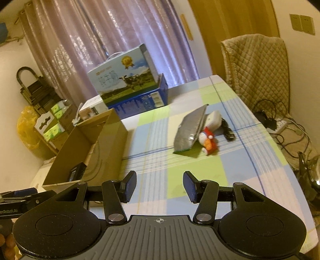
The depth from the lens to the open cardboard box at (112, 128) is 49.9 centimeters.
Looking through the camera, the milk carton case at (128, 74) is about 58.0 centimeters away.
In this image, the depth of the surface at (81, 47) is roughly 127.3 centimeters.
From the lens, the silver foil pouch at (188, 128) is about 43.1 centimeters away.
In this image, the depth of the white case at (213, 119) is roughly 40.7 centimeters.
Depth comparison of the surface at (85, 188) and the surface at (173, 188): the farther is the surface at (173, 188).
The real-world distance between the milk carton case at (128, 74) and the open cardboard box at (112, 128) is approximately 25.1 centimeters.
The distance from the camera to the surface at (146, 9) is 105.2 centimeters.
